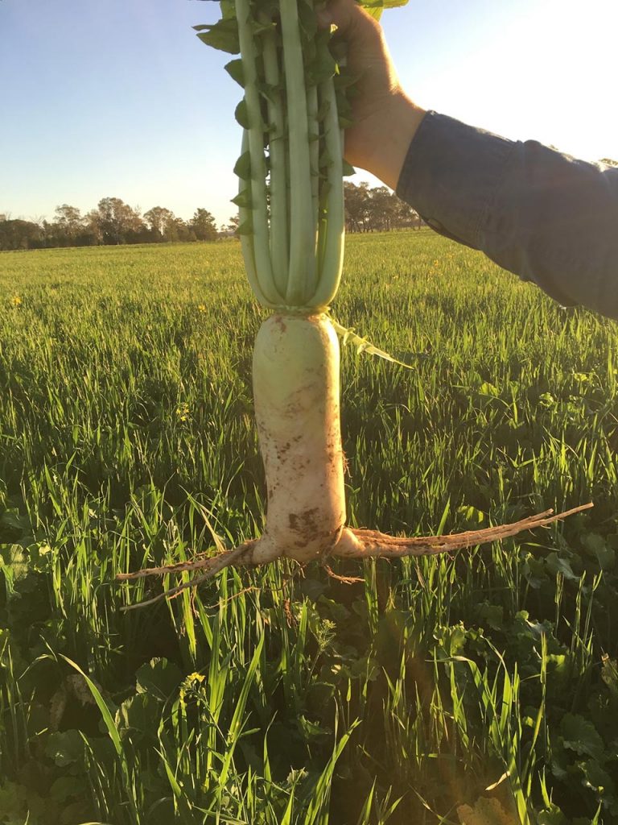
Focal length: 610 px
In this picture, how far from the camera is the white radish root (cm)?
50.5
